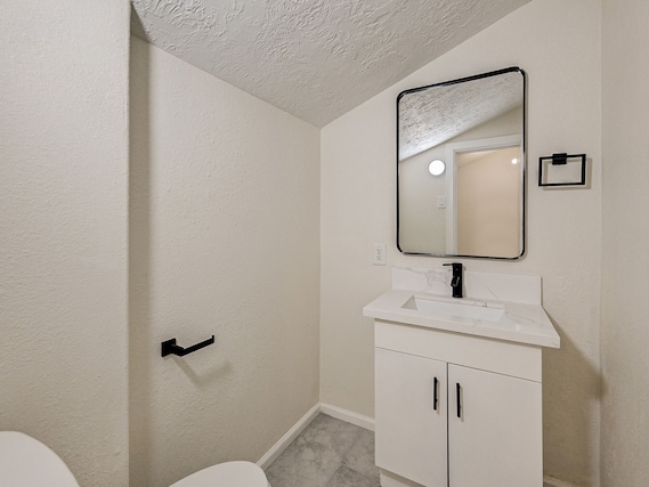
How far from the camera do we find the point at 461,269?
1.60 m

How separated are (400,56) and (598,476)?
220 centimetres

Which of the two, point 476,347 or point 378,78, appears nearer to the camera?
point 476,347

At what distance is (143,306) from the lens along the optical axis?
3.51ft

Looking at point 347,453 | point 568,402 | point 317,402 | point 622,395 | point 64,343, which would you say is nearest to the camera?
point 64,343

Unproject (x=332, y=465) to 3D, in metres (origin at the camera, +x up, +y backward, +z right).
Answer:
(-1.17, -1.62, 0.04)

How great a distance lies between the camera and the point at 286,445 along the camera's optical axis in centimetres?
176

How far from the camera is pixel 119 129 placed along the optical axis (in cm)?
91

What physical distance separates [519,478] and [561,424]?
490mm

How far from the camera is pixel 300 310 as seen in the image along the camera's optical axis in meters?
1.89

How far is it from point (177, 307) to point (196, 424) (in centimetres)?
50

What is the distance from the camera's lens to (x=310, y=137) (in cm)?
193

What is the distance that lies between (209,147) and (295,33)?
575mm

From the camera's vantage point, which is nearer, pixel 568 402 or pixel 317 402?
pixel 568 402

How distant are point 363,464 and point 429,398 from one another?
64 cm

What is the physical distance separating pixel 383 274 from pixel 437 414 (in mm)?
785

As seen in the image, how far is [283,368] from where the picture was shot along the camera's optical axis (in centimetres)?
176

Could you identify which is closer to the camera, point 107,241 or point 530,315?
point 107,241

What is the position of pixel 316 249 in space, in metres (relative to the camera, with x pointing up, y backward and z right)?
(-0.04, -2.04, -0.05)

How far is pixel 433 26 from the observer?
143 cm

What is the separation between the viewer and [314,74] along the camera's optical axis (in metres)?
1.50

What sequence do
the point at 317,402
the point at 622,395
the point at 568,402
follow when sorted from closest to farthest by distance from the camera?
the point at 622,395
the point at 568,402
the point at 317,402

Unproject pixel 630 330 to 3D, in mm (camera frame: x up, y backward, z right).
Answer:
(-298, -1043, 1051)
